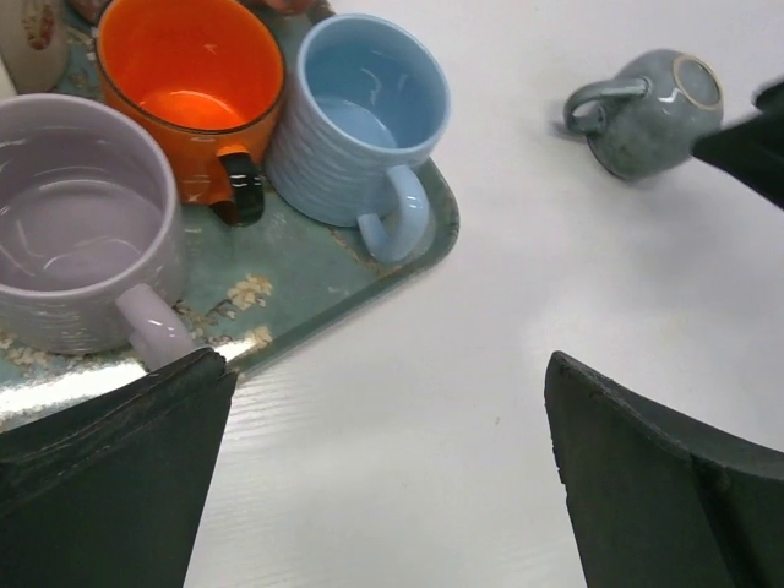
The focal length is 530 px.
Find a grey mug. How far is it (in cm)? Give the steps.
Position in the image: (655, 109)
Endpoints: (623, 69), (675, 166)
Size in pixels = √((675 - 623)² + (166 - 69)²) = 110 px
Real size ≈ 9.0 cm
Distance = focal length × real size / size in pixels = 530 × 9.0 / 110 = 43.4 cm
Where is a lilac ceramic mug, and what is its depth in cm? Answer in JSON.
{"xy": [45, 199], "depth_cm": 28.6}
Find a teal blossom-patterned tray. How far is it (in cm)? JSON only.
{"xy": [284, 275], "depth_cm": 32.8}
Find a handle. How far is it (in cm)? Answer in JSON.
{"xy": [388, 248], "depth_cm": 31.3}
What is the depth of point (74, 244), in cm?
28.5
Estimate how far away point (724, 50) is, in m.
0.609
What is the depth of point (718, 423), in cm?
43.4
